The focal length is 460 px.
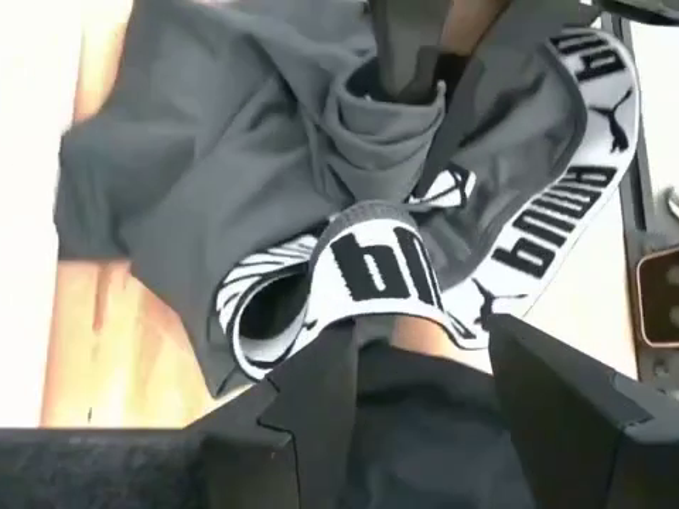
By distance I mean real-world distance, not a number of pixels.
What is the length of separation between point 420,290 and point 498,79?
0.273 ft

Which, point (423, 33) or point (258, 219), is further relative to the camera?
point (258, 219)

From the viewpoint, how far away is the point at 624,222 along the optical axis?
0.229 m

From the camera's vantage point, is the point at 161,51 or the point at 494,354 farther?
the point at 161,51

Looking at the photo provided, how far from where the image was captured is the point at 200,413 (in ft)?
0.624

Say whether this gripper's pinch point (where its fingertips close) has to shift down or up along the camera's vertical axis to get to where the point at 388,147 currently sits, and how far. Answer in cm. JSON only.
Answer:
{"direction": "up", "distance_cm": 5.7}

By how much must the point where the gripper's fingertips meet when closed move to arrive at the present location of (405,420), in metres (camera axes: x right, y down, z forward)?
(0.007, 0.045, 0.070)

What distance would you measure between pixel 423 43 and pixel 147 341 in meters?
0.155

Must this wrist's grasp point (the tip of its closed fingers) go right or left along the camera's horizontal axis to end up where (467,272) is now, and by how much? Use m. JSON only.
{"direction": "right", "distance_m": 0.038}

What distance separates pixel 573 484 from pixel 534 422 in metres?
0.014

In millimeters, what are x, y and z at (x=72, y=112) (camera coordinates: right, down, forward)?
(-114, -61, 207)

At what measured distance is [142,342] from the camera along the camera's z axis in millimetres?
195

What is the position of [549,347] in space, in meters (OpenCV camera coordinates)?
(0.040, 0.018, 0.083)

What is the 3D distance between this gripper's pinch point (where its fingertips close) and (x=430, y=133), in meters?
0.079

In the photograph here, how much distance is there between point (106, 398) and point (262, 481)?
6.40 inches

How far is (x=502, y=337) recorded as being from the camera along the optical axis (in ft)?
0.305

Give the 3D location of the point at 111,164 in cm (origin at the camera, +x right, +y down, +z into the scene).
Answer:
(-8.9, -3.5, 18.8)

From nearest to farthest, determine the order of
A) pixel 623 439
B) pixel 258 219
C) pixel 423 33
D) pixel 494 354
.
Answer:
pixel 623 439, pixel 494 354, pixel 423 33, pixel 258 219

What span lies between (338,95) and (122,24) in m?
0.138

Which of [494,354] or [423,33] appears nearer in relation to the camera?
[494,354]

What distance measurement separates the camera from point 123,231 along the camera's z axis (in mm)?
191

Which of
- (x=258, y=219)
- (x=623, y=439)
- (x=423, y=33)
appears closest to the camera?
(x=623, y=439)

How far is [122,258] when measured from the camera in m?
0.196

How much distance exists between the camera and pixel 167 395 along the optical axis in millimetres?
191

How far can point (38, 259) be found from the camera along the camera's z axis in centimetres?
19.0

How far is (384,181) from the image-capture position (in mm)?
166

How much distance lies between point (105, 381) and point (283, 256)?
3.54 inches
